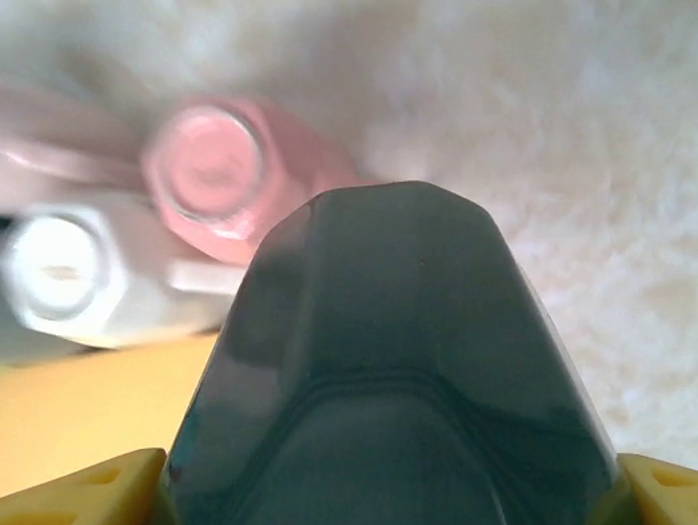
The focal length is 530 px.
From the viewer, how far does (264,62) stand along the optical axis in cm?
33.1

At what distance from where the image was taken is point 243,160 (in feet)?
0.70

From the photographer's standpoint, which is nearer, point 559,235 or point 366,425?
point 366,425

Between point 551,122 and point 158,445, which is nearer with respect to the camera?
point 551,122

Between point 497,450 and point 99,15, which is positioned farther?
point 99,15

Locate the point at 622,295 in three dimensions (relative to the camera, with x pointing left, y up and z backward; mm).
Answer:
(-152, -19, -283)

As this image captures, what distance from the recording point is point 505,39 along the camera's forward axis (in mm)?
300

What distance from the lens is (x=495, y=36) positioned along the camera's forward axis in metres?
0.30

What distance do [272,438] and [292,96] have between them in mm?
286

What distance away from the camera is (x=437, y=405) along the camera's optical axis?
0.07 metres

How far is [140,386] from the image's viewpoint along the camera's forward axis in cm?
33.9

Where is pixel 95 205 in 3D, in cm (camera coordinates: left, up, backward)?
(11.0, 2.5, -23.5)

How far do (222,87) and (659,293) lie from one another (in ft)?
0.94

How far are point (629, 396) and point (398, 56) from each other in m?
0.23

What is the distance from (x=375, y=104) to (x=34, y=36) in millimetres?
240

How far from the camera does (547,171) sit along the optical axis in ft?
0.96

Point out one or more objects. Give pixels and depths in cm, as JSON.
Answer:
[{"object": "pink mug", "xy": [223, 171], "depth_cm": 21.7}, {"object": "dark green mug", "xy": [390, 398], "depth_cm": 7.3}, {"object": "white mug", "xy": [63, 271], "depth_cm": 23.3}]

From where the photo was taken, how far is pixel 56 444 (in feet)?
1.15
